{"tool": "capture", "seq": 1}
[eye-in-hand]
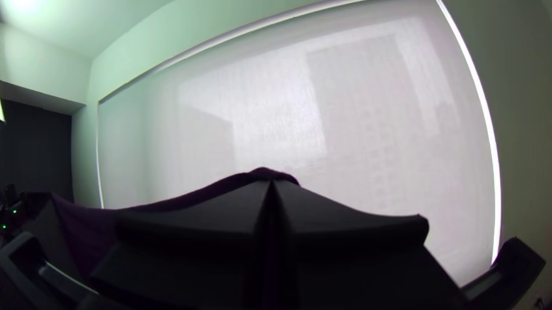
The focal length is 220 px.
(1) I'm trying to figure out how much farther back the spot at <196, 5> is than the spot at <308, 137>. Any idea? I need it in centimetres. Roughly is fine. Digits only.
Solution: 13
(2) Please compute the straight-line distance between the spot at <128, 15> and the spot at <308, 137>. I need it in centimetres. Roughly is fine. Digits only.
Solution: 117
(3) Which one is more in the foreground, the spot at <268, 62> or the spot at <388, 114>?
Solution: spot at <388, 114>
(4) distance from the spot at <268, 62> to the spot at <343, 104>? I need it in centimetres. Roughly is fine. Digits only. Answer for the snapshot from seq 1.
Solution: 30
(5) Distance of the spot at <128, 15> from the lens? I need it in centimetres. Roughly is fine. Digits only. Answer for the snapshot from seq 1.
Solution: 86
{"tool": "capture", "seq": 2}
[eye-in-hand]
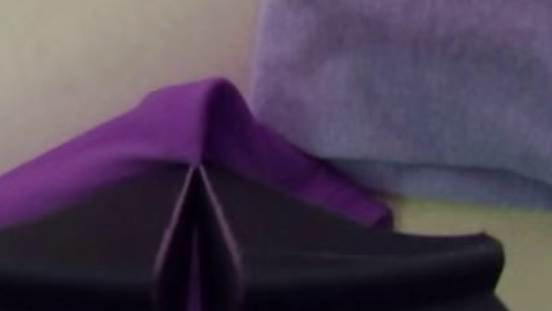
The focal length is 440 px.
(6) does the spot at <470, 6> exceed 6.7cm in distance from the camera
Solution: Yes
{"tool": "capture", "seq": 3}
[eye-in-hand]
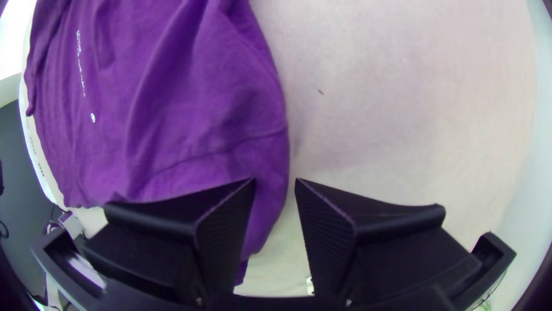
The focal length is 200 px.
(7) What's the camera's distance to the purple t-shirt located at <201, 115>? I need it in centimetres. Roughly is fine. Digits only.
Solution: 11
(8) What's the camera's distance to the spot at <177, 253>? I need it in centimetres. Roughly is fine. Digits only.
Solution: 3
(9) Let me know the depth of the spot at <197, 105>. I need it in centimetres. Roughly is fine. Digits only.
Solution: 11
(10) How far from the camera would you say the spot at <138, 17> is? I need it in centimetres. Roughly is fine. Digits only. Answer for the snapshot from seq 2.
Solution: 17
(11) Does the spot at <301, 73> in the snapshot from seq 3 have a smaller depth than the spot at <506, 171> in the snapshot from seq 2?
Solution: Yes
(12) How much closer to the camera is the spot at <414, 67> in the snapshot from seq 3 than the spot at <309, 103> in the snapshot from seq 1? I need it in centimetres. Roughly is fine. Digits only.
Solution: 60
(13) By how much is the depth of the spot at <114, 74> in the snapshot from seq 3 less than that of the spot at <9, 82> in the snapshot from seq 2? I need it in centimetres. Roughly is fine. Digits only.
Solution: 7
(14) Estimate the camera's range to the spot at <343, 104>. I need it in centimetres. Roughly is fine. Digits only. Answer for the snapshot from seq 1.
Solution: 66
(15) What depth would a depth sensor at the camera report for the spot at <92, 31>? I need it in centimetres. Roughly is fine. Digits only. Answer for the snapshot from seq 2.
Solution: 18
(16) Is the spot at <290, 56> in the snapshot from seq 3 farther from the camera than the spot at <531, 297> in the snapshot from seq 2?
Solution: No
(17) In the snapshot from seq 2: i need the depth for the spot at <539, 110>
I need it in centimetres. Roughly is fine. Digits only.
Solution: 12
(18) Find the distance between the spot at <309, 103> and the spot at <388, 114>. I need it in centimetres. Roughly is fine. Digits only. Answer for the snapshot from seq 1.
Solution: 25
